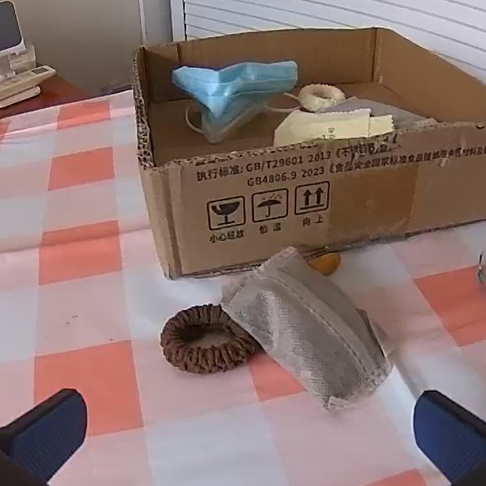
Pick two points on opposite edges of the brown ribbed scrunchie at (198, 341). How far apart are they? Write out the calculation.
Real size: about 4.1 cm
Edges: (175, 315), (232, 370)
Size in the image = sqrt((232 - 175)^2 + (370 - 315)^2) = 79 px
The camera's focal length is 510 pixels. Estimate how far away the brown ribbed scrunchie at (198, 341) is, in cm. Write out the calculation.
Depth = focal length * real size / size in the image = 510 * 4.1 / 79 = 26.5 cm
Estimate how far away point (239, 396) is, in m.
0.239
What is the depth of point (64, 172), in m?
0.397
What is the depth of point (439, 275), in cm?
29.6
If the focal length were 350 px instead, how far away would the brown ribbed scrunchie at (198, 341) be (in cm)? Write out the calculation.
Depth = focal length * real size / size in the image = 350 * 4.1 / 79 = 18.2 cm
